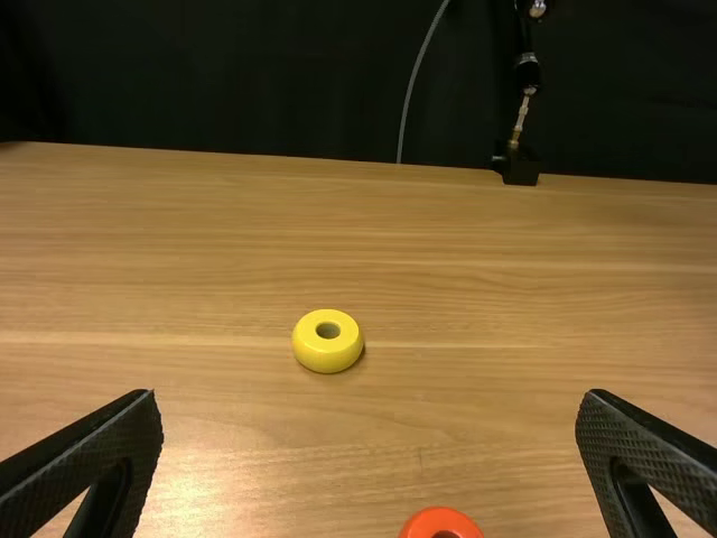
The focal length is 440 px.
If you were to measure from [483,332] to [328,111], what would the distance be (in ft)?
1.414

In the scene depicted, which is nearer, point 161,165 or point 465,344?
point 465,344

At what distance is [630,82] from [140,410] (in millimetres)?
806

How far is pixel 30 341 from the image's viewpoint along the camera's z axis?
11.39 inches

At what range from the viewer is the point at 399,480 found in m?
0.233

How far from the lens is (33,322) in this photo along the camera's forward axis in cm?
30.4

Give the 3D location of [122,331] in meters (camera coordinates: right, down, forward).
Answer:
(-0.168, 0.045, 0.305)

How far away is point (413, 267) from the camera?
403mm

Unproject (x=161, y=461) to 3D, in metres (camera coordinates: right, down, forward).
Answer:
(-0.106, 0.103, 0.230)

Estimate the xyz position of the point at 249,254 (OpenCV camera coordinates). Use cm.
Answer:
(-10.2, -1.1, 39.7)

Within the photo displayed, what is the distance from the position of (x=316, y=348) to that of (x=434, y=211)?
27.1 cm

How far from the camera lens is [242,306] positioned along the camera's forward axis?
33.7 centimetres

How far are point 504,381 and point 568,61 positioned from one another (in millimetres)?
564

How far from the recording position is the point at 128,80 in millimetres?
601

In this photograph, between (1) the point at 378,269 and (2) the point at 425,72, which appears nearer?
(1) the point at 378,269

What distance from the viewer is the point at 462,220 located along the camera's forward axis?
1.606ft

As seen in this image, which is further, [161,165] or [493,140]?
[493,140]

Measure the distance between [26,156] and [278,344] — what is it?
0.452m

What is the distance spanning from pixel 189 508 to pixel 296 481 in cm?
5.2

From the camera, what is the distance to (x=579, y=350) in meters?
0.331

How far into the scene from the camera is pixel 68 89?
23.81 inches

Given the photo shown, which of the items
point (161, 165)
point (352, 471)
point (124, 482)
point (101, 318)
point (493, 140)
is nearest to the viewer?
point (124, 482)

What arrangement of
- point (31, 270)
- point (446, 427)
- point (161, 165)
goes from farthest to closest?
point (161, 165), point (31, 270), point (446, 427)
